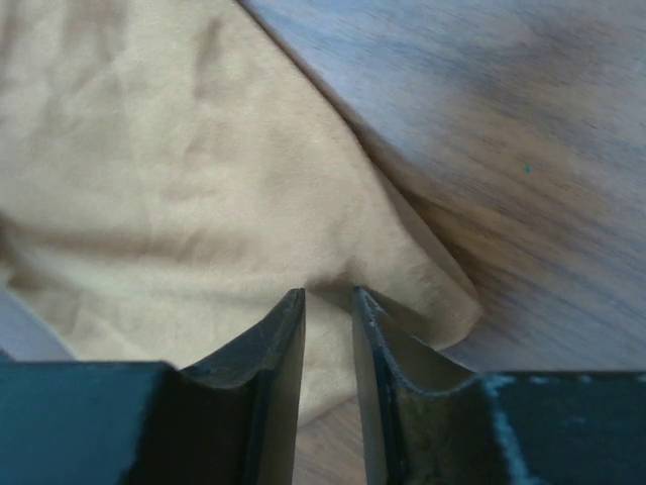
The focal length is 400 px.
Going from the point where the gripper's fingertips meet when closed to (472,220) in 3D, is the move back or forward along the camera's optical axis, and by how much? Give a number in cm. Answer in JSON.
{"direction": "back", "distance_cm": 2.1}

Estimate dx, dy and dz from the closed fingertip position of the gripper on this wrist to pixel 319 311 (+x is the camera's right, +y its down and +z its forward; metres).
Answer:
(-0.004, 0.009, 0.022)

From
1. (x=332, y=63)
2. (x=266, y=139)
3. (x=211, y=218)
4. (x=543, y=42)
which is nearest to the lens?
(x=543, y=42)

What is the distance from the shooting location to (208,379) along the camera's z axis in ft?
0.23

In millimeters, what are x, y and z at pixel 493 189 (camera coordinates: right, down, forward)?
(50, -18, 122)

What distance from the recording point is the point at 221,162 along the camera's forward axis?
163mm

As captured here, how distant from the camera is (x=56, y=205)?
22.4 centimetres

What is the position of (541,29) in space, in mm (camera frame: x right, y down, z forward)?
(55, -57, 102)

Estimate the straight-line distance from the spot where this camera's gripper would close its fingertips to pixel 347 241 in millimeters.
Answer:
22

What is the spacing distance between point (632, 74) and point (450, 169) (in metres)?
0.05

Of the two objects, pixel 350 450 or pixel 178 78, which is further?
pixel 350 450

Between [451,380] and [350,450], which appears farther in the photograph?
[350,450]

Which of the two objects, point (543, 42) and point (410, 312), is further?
point (410, 312)

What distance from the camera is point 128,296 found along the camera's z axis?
0.23 meters

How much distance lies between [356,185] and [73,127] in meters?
0.15

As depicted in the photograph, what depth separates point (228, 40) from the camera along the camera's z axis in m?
0.14

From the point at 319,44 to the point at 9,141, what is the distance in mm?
199

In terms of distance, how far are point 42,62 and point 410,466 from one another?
0.23 m

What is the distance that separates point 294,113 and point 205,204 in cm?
6.2

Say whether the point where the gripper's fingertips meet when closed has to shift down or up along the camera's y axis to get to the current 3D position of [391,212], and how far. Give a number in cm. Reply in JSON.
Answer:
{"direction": "up", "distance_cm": 3.0}

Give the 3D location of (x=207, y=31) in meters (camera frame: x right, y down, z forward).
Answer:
(-0.045, -0.079, 0.143)

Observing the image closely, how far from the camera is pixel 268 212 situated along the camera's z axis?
16.3 cm

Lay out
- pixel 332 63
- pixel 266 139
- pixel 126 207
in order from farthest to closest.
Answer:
pixel 126 207 → pixel 266 139 → pixel 332 63

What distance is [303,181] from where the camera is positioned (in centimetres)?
15.0

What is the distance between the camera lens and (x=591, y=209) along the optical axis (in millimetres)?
113

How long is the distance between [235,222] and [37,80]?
0.13m

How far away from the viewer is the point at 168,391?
0.123 feet
